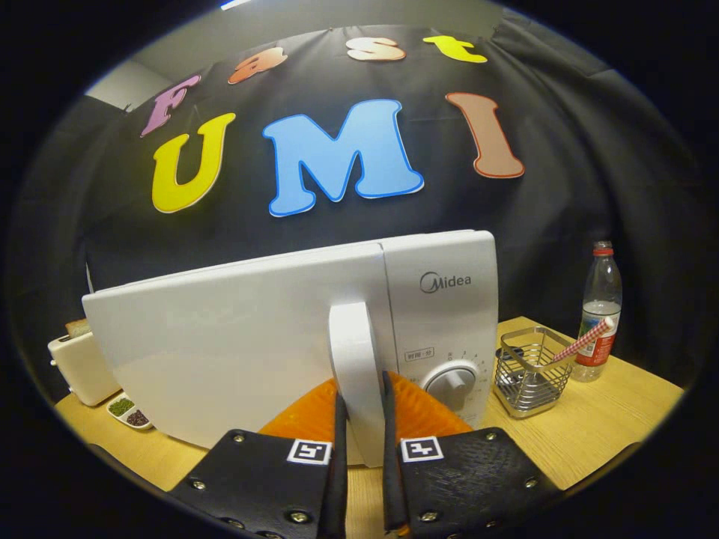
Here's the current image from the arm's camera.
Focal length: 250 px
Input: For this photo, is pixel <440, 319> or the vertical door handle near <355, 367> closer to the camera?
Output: The vertical door handle near <355, 367>
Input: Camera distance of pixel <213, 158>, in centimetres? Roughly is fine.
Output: 48 centimetres
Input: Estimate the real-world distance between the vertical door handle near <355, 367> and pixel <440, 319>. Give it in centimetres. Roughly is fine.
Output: 6 centimetres
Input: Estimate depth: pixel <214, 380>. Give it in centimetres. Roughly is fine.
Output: 13 centimetres
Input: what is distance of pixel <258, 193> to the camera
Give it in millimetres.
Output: 480 millimetres
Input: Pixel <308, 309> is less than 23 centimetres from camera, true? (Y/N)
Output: Y
